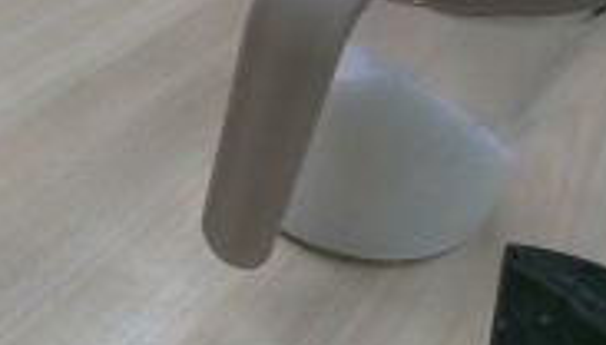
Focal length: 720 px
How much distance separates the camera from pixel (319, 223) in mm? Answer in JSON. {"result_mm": 190}
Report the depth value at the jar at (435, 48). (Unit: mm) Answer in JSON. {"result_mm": 157}
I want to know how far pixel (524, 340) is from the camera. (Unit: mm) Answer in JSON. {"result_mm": 92}
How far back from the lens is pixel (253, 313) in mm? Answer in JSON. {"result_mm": 175}
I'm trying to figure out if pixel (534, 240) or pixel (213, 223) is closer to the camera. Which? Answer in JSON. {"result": "pixel (213, 223)"}
